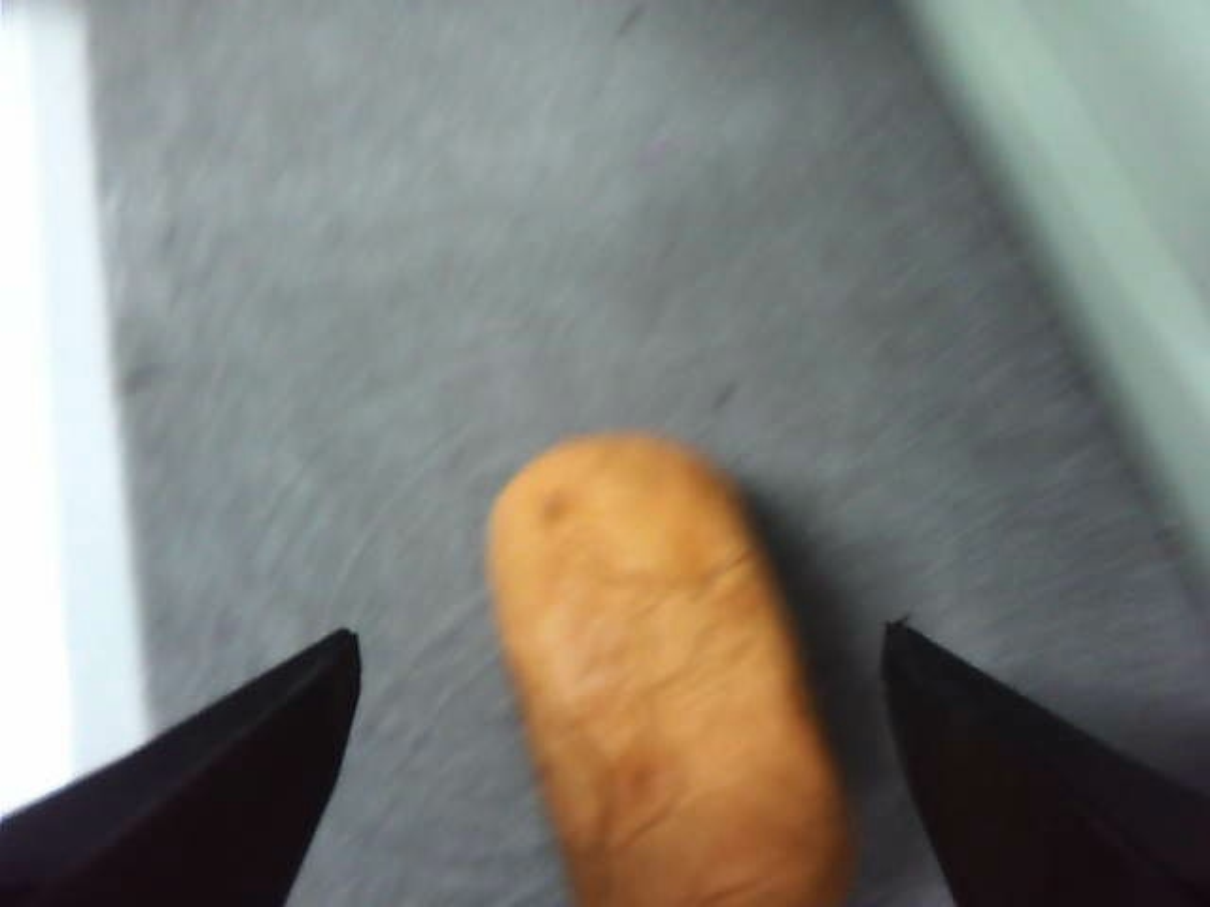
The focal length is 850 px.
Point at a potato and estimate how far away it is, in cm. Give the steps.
Position in the image: (687, 770)
Edge pixels: (525, 725), (792, 646)
Span in the image = √((792 - 525)² + (725 - 646)²) = 278 px
True span ≈ 4.9 cm
Distance from the camera = focal length × true span / span in the image = 850 × 4.9 / 278 = 15.0 cm
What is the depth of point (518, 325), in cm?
21.4
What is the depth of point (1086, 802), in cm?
7.7
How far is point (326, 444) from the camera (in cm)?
21.1
